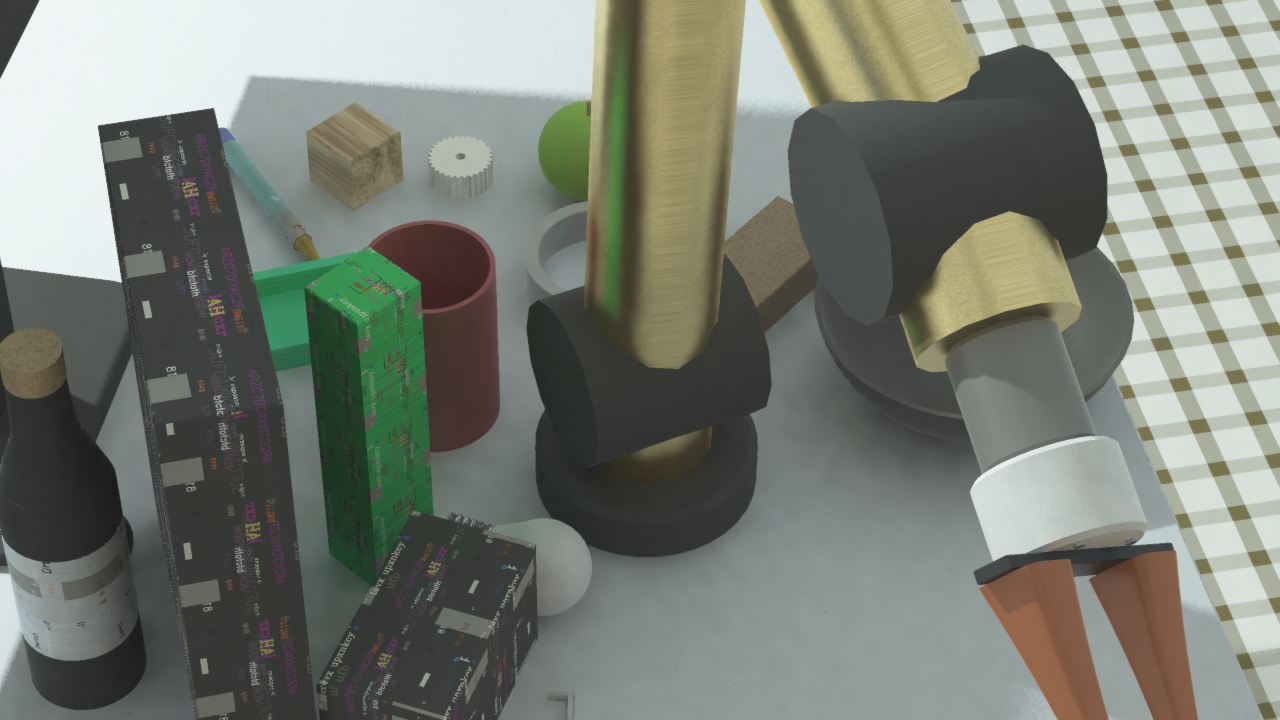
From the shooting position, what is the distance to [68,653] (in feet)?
4.987

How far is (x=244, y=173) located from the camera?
1832 mm

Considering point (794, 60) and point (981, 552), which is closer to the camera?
point (794, 60)

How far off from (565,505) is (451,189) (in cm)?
28.4

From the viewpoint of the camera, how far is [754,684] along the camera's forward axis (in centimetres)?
156.9

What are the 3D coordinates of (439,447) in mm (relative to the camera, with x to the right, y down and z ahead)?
(-112, 49, 1681)

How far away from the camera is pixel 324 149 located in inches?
71.29

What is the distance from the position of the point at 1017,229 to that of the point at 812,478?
0.474 meters

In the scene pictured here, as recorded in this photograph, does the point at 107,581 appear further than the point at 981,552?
No

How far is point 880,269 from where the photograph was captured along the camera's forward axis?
1218mm

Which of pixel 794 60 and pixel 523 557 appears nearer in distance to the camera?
pixel 794 60

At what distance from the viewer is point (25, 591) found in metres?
1.495

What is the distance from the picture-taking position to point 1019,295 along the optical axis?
120.7cm

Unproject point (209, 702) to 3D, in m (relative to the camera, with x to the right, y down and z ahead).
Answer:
(-0.207, 0.164, 1.448)

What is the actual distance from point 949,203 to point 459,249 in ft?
1.671

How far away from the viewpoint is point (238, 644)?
1424 millimetres

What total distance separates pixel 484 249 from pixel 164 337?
0.328 m

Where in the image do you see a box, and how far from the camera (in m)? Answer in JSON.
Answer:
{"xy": [369, 406], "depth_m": 1.514}

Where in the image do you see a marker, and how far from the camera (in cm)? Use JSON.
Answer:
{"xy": [267, 196], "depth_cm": 181.6}
